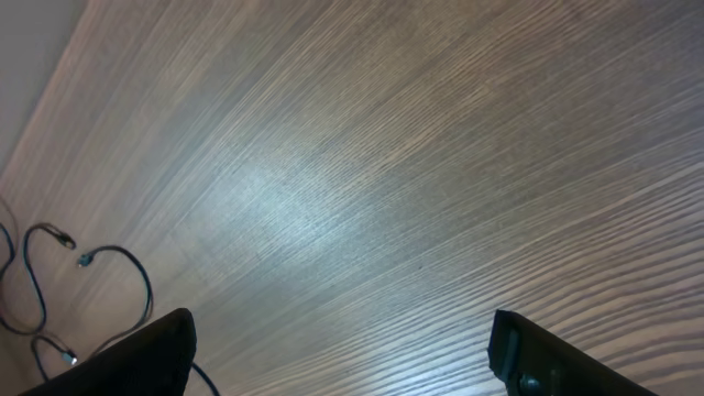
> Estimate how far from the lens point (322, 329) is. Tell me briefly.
It's roughly 404 mm from the lens.
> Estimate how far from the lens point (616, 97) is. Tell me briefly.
It's roughly 253 mm from the lens.
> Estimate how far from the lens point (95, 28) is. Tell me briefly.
It's roughly 437 mm from the lens.
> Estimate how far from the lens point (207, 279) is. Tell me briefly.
It's roughly 460 mm from the lens.
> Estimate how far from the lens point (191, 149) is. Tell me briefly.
It's roughly 420 mm from the lens.
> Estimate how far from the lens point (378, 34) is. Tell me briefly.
It's roughly 308 mm from the lens.
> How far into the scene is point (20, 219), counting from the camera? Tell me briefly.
Around 608 mm.
